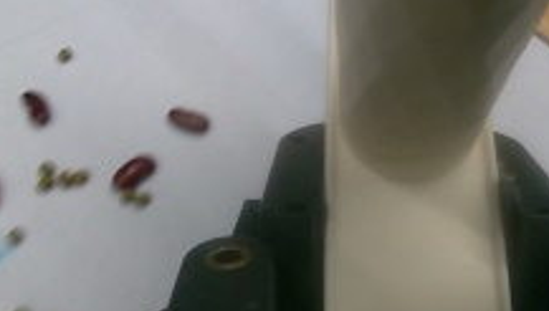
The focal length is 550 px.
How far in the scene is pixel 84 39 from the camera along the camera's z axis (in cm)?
23.8

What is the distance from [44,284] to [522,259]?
0.153 meters

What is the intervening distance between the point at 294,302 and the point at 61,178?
0.478ft

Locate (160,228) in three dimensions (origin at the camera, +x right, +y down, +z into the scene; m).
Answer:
(-0.039, 0.026, 0.199)

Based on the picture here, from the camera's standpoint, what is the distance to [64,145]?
8.25 inches

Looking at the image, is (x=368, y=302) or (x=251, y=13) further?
(x=251, y=13)

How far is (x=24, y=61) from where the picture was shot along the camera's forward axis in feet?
0.742

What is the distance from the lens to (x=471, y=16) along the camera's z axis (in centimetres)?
6.5

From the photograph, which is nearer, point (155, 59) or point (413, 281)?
point (413, 281)

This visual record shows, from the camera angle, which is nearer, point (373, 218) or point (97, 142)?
point (373, 218)

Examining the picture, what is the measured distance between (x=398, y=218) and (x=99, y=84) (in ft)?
0.557

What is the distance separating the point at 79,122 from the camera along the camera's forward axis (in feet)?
0.708

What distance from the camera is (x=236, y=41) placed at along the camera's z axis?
0.252 m

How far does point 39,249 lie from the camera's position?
0.617 feet

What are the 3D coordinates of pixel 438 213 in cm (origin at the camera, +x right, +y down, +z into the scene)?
(2.6, 0.9, 8.5)

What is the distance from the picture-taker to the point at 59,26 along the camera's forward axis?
0.238 m

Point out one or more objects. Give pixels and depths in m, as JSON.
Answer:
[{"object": "handle", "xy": [411, 233], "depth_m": 0.084}, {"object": "dark red beans", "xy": [36, 109], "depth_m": 0.216}]
